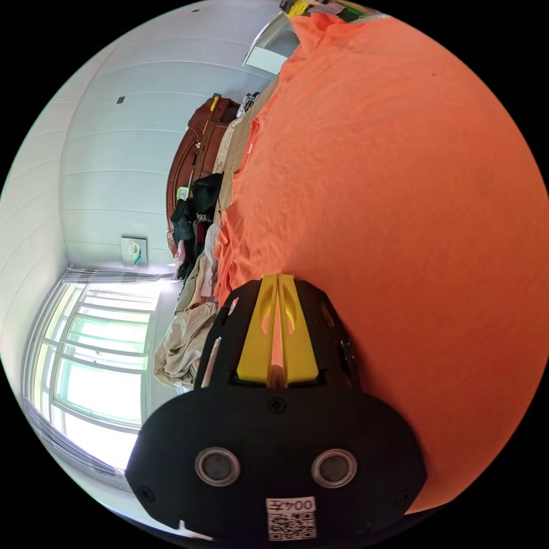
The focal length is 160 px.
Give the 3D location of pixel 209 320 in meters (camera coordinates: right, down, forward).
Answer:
(-0.311, 0.175, 0.677)

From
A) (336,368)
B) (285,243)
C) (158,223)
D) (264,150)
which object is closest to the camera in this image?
(336,368)

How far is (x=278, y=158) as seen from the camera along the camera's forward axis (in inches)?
11.41

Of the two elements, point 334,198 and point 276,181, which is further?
point 276,181

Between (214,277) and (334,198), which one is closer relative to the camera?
(334,198)

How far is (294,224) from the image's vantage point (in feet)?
0.72

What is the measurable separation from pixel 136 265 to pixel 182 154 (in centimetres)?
223.1

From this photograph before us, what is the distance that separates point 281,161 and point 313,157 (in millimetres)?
122

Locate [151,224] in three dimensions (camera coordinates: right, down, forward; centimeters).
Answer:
(-221.0, -98.6, 220.6)

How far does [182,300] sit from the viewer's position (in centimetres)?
72.8

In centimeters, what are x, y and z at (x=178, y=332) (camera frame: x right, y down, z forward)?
(-46.9, 23.9, 65.3)

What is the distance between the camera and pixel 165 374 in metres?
0.62

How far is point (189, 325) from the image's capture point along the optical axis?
0.63 metres

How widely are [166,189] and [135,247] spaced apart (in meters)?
1.24

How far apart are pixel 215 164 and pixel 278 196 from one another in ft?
7.13

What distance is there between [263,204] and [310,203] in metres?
0.18

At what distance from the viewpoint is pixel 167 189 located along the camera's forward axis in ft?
6.14

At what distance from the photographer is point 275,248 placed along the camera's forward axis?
0.27 m

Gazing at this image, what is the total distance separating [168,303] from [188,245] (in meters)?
1.43

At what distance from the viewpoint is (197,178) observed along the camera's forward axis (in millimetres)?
1824

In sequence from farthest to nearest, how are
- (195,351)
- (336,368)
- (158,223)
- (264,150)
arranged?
(158,223)
(195,351)
(264,150)
(336,368)

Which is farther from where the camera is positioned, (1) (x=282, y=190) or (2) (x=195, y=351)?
(2) (x=195, y=351)

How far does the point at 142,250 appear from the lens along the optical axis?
2372 millimetres
